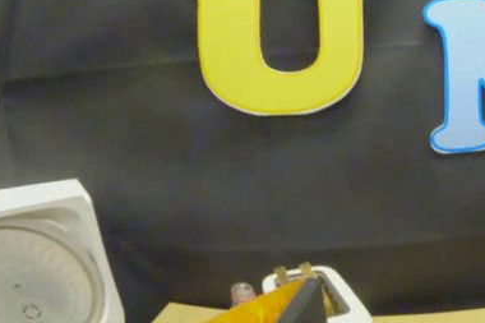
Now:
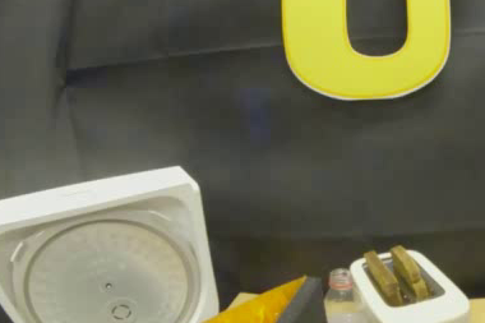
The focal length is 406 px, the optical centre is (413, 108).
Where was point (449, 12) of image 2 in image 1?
[362, 26]
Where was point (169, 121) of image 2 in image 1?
[95, 133]
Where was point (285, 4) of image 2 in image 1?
[200, 18]
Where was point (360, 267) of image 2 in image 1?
[272, 282]
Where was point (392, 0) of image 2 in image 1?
[305, 15]
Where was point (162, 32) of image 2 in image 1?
[90, 44]
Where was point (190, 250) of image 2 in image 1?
[90, 259]
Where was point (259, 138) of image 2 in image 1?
[177, 151]
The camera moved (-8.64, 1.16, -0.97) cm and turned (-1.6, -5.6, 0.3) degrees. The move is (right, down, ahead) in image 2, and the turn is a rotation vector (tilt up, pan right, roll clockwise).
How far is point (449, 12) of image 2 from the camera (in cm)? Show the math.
Same point in image 1: (362, 26)
Lens distortion: too large to triangulate
Depth by eye ≈ 71.8 cm
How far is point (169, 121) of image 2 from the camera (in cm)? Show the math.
Same point in image 1: (95, 133)
Lens distortion: too large to triangulate
Depth by eye ≈ 68.7 cm
